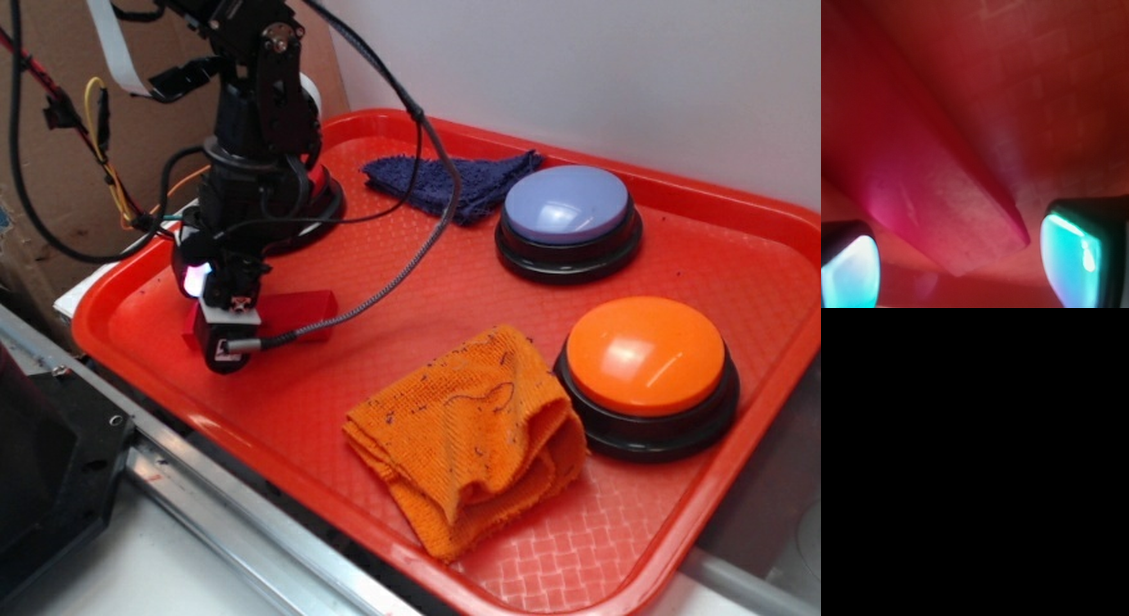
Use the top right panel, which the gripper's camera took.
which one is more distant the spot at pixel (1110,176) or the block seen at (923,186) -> The spot at pixel (1110,176) is farther.
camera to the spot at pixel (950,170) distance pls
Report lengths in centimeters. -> Close to 4.6 centimeters.
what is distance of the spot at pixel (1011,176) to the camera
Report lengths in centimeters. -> I'd say 6.8 centimeters.
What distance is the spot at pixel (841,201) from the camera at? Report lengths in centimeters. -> Approximately 6.4 centimeters.
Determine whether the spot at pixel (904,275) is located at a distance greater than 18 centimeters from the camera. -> No.
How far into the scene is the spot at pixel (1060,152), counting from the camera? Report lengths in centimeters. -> Looks like 6.6 centimeters.
